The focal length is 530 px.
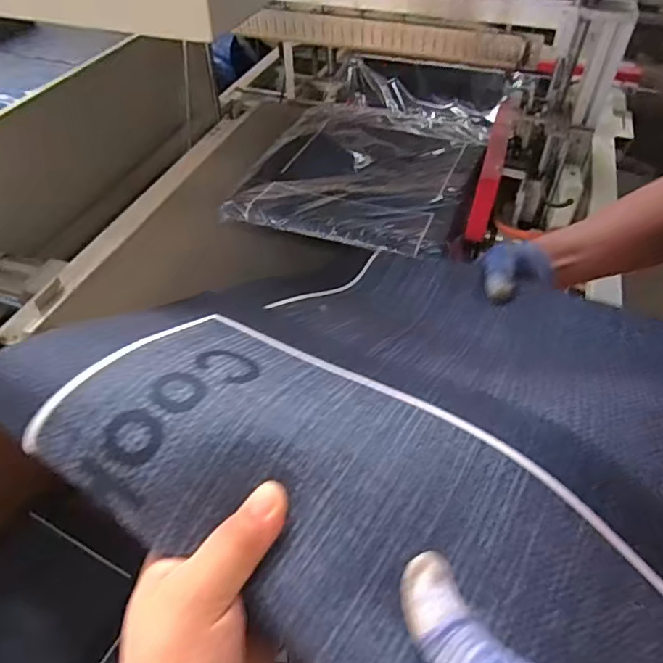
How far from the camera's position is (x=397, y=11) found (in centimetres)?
123.5

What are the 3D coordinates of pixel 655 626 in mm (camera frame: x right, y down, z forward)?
(169, 154, 275)

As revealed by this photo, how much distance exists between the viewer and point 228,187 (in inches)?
45.11

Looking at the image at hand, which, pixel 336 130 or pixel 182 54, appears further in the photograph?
pixel 182 54

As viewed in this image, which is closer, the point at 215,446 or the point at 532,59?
the point at 215,446

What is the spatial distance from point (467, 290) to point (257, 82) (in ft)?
4.724

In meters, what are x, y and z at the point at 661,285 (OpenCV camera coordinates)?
(0.426, -0.060, 0.683)

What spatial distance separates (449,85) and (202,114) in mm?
692

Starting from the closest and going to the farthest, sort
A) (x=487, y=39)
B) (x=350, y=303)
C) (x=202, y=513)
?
(x=202, y=513)
(x=350, y=303)
(x=487, y=39)

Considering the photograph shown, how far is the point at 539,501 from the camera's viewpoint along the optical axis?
0.915 ft

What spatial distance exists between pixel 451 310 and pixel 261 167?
803 millimetres

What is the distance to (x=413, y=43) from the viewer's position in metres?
1.234

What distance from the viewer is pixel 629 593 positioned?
0.277 metres

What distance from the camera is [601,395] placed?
370 millimetres

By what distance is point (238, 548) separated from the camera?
23.3cm

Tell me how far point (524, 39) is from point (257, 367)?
1.181 meters

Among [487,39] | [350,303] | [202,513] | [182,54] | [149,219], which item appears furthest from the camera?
[182,54]

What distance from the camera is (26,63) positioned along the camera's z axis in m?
1.875

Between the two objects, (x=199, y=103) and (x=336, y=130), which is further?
(x=199, y=103)

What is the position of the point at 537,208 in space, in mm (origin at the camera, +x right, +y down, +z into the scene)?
(369, -220, 947)

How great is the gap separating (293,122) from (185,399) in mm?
1154

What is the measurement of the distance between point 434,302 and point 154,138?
1.237 meters

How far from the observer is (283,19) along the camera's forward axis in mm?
1286
